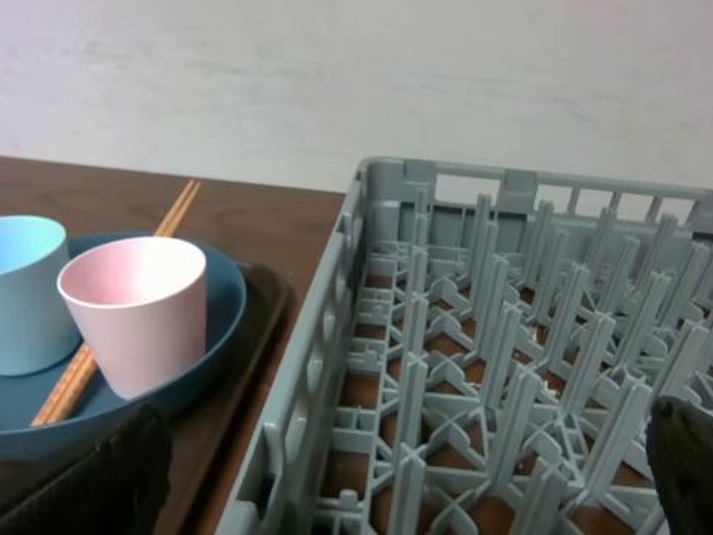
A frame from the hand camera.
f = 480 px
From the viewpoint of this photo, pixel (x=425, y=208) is 42.8 cm away.
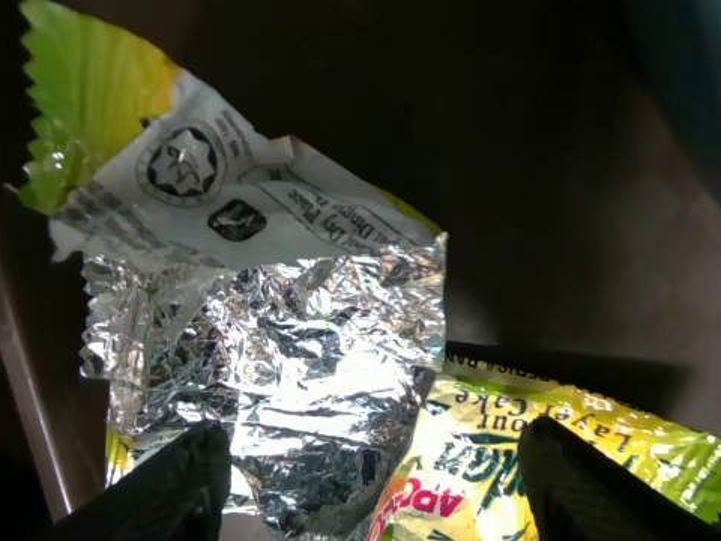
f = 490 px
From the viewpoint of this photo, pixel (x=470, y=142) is 9.3 cm away.
